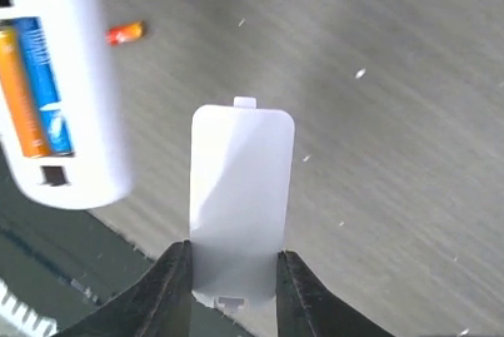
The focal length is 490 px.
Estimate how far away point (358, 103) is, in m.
0.303
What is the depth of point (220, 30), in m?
0.309
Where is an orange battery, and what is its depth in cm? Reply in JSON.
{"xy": [4, 40], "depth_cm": 14.4}
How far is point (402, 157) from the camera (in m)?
0.306
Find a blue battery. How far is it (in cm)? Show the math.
Position in the image: (29, 26)
Endpoints: (25, 17), (62, 154)
Size in pixels = sqrt((62 - 25)^2 + (154 - 17)^2) = 142 px
Physical size ≈ 4.3 cm
Depth = focal length * physical size / size in pixels = 490 * 4.3 / 142 = 14.8 cm
